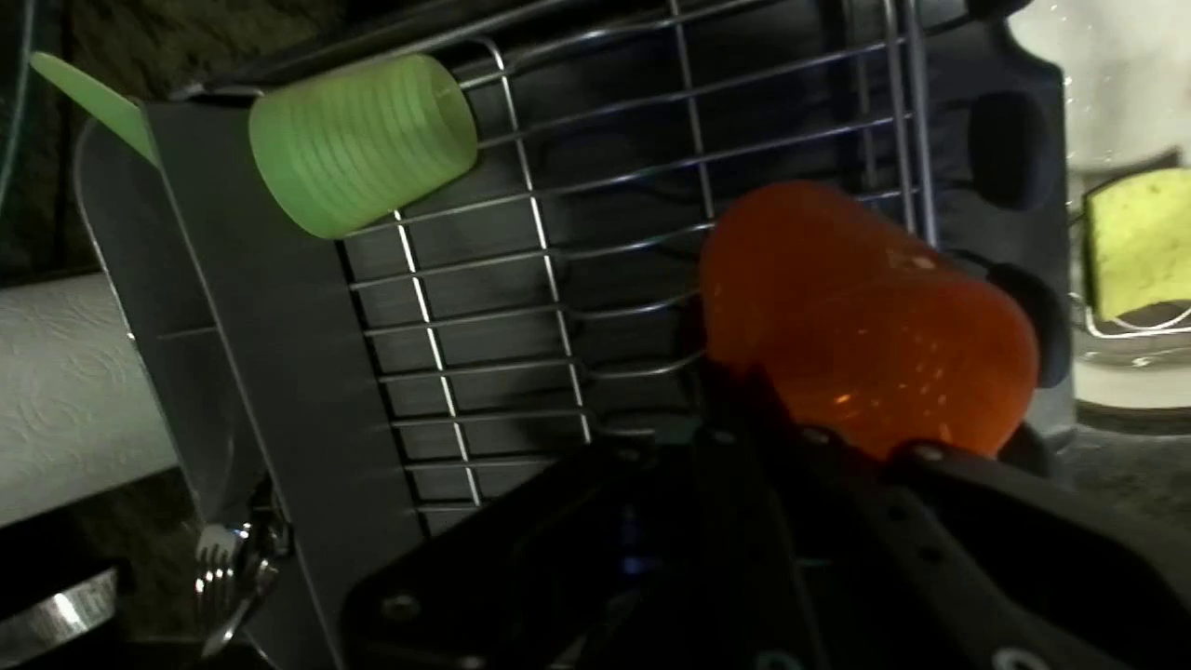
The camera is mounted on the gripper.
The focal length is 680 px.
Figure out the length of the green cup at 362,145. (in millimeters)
Around 101 millimeters.
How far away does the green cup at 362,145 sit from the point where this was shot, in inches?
Around 12.1 inches.
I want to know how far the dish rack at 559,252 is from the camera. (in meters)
Around 0.367 meters.
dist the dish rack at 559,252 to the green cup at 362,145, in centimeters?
Around 11.1 centimeters.
